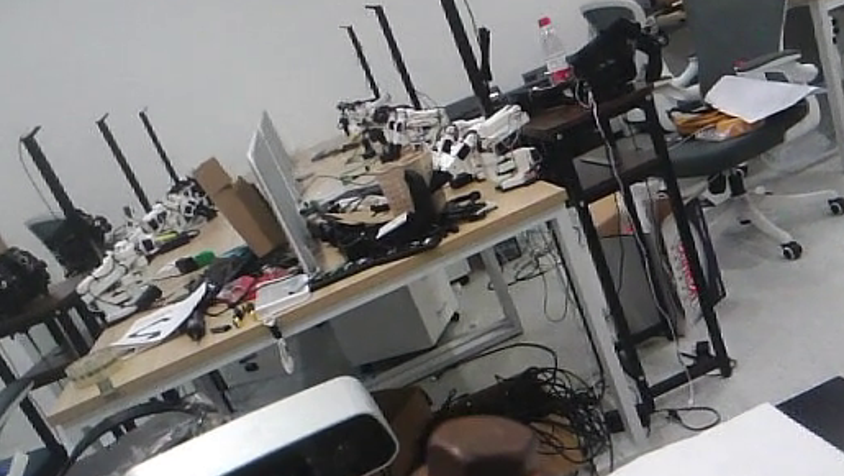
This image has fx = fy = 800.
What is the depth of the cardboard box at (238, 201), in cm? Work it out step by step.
True size ≈ 27.5 cm
Endpoints: (208, 161), (274, 249)
Size in pixels = √((274 - 208)² + (249 - 161)²) = 110 px
Depth = focal length · true size / size in pixels = 800 · 27.5 / 110 = 200.0 cm
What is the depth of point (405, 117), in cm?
300.8
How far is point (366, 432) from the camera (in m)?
0.233
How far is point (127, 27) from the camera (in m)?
4.006
